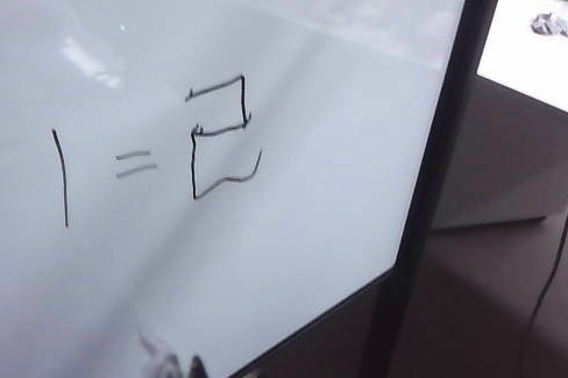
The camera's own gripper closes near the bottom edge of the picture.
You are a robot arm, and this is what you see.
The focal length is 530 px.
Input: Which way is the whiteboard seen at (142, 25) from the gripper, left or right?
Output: left
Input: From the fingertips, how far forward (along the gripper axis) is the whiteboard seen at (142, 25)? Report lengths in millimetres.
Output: 249 mm
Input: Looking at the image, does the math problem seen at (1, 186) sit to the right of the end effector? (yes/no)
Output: no
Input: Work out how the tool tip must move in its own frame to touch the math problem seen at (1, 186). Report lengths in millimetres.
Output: left by 124 mm, down by 78 mm, forward by 192 mm
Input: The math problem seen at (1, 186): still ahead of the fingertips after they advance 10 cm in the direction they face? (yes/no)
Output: yes
